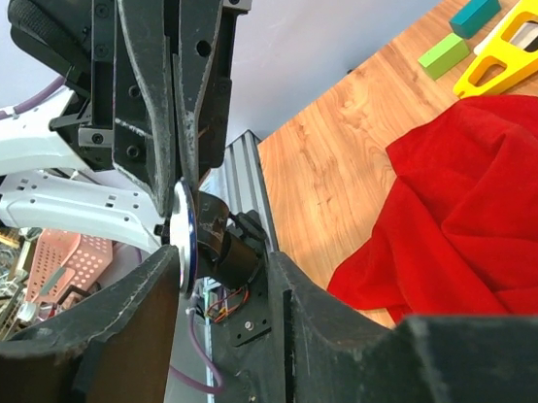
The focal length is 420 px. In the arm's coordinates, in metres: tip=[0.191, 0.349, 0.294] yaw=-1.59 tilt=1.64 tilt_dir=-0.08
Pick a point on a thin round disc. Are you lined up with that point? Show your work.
Thin round disc: at (182, 221)
Going straight down, the gripper lands at: (222, 255)
Error right in the picture ≈ -0.002 m
Error up in the picture ≈ 0.005 m
Picture right, in the arm's axes = (cos(yaw), sin(yaw)) = (cos(-1.59), sin(-1.59)) = (-0.019, -1.000)
Picture up, in the arm's axes = (-sin(yaw), cos(yaw)) = (1.000, -0.019)
Move = error right × picture right + error up × picture up = -0.002 × (-0.019, -1.000) + 0.005 × (1.000, -0.019) = (0.005, 0.002) m
Goal = tip + move = (0.191, 0.349) + (0.005, 0.002) = (0.196, 0.351) m
Length of the move = √(0.005² + 0.002²) = 0.005 m
Lined up (within 0.02 m)? 0.005 < 0.02, so yes
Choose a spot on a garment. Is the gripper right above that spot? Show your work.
Garment: at (496, 241)
Going straight down, the gripper lands at: (222, 255)
Error right in the picture ≈ 0.074 m
Error up in the picture ≈ 0.115 m
Picture right, in the arm's axes = (cos(yaw), sin(yaw)) = (cos(-1.59), sin(-1.59)) = (-0.019, -1.000)
Picture up, in the arm's axes = (-sin(yaw), cos(yaw)) = (1.000, -0.019)
Move = error right × picture right + error up × picture up = 0.074 × (-0.019, -1.000) + 0.115 × (1.000, -0.019) = (0.114, -0.076) m
Goal = tip + move = (0.191, 0.349) + (0.114, -0.076) = (0.305, 0.273) m
Length of the move = √(0.114² + (-0.076)²) = 0.137 m
Lined up (within 0.02 m)? 0.137 ≥ 0.02, so no
